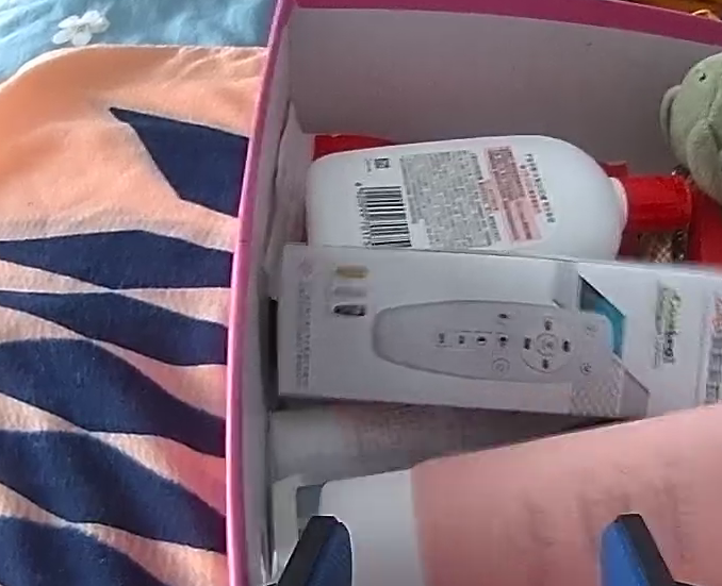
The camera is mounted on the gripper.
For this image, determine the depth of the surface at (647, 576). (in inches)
Roughly 3.3 inches.
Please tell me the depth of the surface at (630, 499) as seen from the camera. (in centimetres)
Roughly 14.2 centimetres.
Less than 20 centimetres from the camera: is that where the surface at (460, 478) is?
Yes.
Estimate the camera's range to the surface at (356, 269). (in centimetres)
Roughly 19.3 centimetres.
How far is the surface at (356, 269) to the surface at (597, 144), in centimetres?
Roughly 16.6 centimetres.
